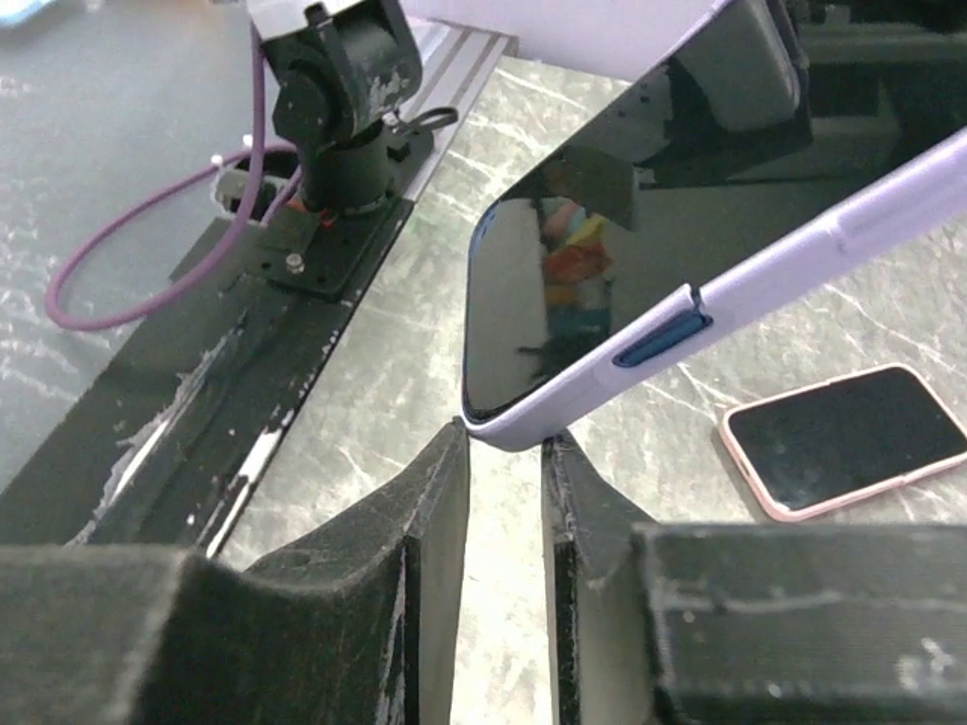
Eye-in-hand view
Tell me: the pale lilac case near (x=789, y=269) or the pink-edged handset near (x=846, y=440), which is nearer the camera?
a) the pale lilac case
b) the pink-edged handset
Answer: a) the pale lilac case
Tell me if the pink-edged handset near (x=846, y=440) would slide into a 3.4 cm opening without touching the sides.
a) No
b) Yes
Answer: a) No
